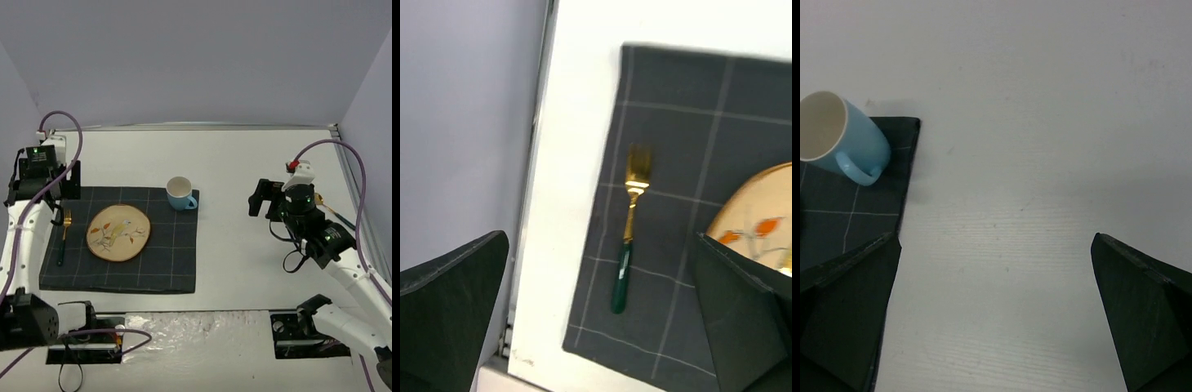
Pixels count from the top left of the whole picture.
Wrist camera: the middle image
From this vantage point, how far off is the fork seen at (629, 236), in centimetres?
34.9 cm
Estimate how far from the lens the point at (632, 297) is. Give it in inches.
14.0 in
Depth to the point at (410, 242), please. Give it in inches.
11.5 in
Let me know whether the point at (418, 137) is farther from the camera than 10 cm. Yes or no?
Yes
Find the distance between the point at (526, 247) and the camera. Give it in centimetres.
40.4 cm
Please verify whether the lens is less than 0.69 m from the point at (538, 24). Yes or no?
Yes
